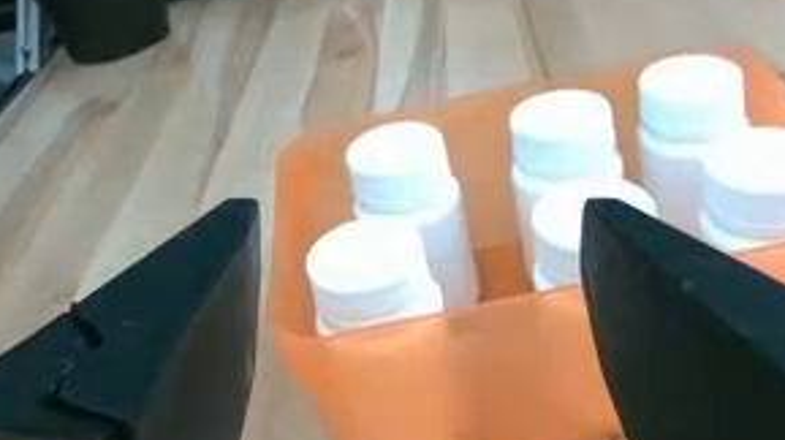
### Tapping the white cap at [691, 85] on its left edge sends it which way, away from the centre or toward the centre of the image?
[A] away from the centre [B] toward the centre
A

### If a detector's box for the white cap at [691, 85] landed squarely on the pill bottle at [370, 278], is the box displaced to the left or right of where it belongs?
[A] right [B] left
B

